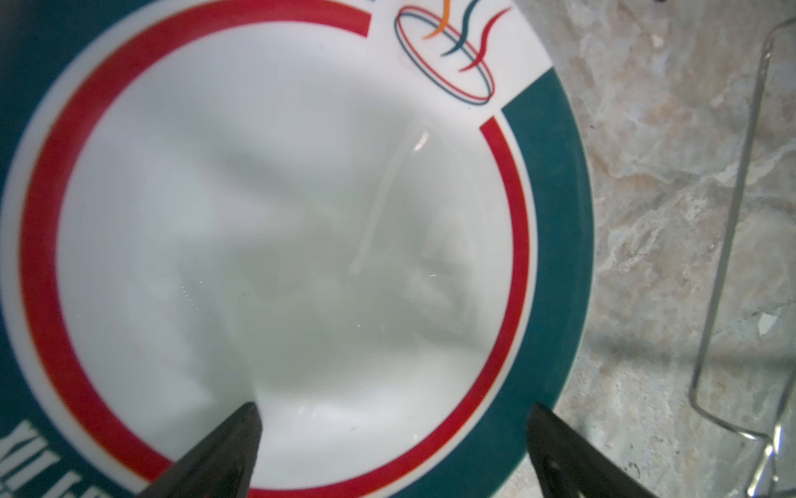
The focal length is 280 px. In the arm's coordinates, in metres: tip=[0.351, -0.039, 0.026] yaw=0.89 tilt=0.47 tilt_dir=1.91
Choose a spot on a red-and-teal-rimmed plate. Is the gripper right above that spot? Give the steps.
Red-and-teal-rimmed plate: pixel (297, 223)
Going straight down, the gripper lands at: (381, 393)
Offset right in the image ~ -0.029 m
Offset up in the image ~ 0.061 m
Image right, in the arm's axes = (cos(yaw), sin(yaw)) = (cos(0.89), sin(0.89)) = (0.629, 0.777)
Image up, in the arm's axes = (-sin(yaw), cos(yaw)) = (-0.777, 0.629)
Move = offset right * image right + offset up * image up = -0.029 * (0.629, 0.777) + 0.061 * (-0.777, 0.629) = (-0.066, 0.016) m
New position = tip + move = (0.351, -0.039) + (-0.066, 0.016) = (0.285, -0.023) m
Length of the move = sqrt((-0.066)**2 + 0.016**2) = 0.068 m
Lined up (within 0.02 m)? 0.068 >= 0.02, so no
